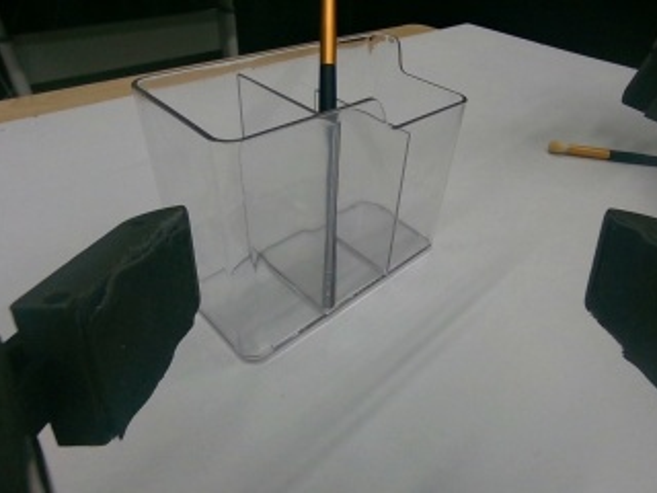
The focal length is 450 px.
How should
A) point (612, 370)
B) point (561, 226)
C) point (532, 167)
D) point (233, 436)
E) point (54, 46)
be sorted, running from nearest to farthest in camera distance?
point (233, 436)
point (612, 370)
point (561, 226)
point (532, 167)
point (54, 46)

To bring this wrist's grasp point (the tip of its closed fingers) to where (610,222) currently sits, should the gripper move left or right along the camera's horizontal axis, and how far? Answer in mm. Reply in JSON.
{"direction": "right", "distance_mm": 36}

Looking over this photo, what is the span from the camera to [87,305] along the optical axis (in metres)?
0.065

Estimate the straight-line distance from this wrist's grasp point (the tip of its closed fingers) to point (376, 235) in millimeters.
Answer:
92

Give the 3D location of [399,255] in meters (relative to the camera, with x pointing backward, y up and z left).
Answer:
(-0.229, -0.005, -0.037)

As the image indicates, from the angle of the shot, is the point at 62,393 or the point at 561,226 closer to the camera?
the point at 62,393

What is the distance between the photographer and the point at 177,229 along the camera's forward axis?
0.288 ft

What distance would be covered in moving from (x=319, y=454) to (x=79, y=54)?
1745 mm

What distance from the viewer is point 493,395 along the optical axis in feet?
0.582

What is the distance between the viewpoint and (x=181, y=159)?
147 millimetres

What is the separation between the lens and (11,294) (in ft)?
0.711

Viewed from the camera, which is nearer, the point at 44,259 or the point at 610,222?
the point at 610,222

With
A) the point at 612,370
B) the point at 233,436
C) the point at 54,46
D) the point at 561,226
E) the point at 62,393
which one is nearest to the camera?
the point at 62,393

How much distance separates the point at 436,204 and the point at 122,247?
177 millimetres

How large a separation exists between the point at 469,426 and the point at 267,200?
0.371 feet

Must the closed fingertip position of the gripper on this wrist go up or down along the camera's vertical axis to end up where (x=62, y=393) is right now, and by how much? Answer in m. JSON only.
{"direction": "down", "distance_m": 0.019}

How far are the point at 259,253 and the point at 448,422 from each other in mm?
96

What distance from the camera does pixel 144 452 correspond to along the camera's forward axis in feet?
0.521

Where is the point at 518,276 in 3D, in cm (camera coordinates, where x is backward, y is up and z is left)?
(-23.5, -1.6, -10.3)

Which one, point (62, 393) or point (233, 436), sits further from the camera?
point (233, 436)

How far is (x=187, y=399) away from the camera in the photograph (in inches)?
6.90

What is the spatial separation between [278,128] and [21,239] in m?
0.189

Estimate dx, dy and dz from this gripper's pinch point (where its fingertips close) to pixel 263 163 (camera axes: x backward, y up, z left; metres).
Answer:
(-0.024, 0.027, 0.037)

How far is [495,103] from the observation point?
1.408 ft

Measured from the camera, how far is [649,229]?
0.076 meters

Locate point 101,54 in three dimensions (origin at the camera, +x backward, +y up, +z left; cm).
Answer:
(-156.8, 65.4, 76.8)

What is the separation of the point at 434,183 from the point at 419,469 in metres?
0.127
